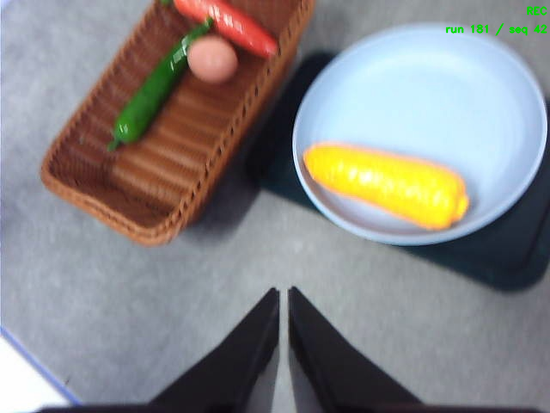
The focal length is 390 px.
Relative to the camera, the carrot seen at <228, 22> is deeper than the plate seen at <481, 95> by 8.2 centimeters.
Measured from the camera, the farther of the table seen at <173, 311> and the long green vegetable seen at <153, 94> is the long green vegetable.
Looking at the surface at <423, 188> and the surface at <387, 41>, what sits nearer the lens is the surface at <423, 188>.
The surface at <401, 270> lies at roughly 31.7 centimeters from the camera.
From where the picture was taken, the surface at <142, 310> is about 37.4 centimeters away.
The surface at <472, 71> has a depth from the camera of 34.6 centimeters.
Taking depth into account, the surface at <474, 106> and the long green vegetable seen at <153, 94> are 32.5 centimeters apart.
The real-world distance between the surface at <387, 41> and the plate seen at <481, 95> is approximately 10.0 centimeters.
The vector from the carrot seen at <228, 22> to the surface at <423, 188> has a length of 28.1 centimeters.
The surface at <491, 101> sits 33.4 centimeters from the camera.
